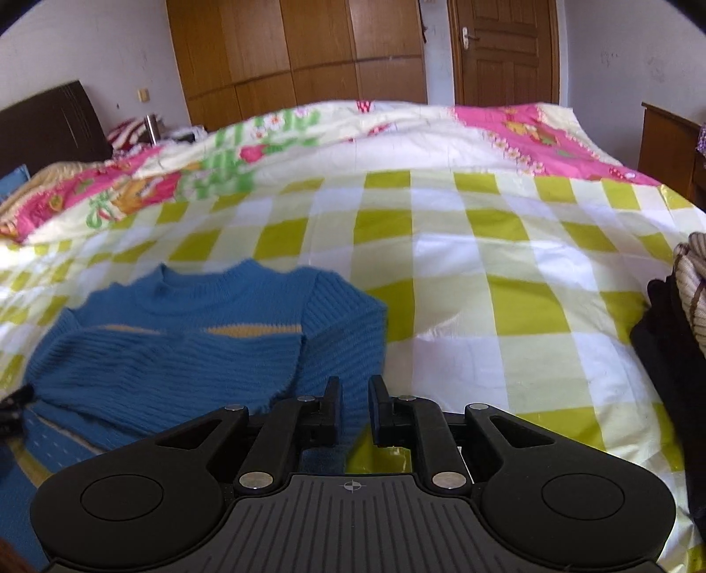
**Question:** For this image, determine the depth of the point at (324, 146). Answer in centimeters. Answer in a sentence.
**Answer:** It's 45.5cm away.

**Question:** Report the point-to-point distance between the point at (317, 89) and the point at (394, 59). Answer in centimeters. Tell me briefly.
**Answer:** Close to 53.3cm.

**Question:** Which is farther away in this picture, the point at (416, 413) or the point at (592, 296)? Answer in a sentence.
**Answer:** The point at (592, 296) is the farther one.

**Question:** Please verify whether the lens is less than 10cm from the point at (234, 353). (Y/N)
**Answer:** N

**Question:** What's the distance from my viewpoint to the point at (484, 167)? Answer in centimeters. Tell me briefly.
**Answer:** Approximately 39.4cm.

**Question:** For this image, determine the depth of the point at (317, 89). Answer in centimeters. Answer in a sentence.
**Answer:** That's 178.0cm.

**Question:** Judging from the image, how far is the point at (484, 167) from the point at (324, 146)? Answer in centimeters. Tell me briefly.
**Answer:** 23.5cm or so.

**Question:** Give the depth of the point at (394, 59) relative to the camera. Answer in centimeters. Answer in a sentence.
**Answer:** The depth is 161.3cm.

